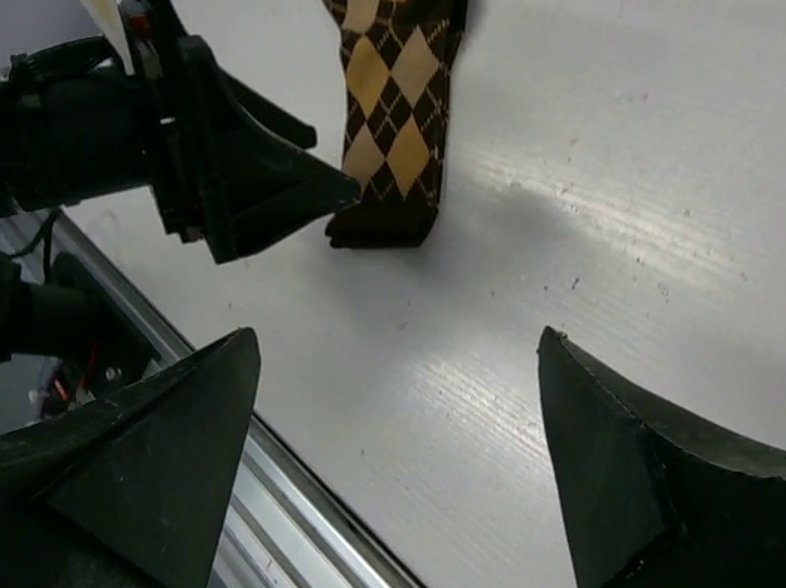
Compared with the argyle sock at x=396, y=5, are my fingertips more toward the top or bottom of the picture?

The fingertips are nearer the bottom of the picture than the argyle sock at x=396, y=5.

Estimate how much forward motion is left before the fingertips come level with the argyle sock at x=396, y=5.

The argyle sock at x=396, y=5: 31.3 centimeters.

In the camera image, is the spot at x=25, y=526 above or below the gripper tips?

In the camera image, the spot at x=25, y=526 is below the gripper tips.

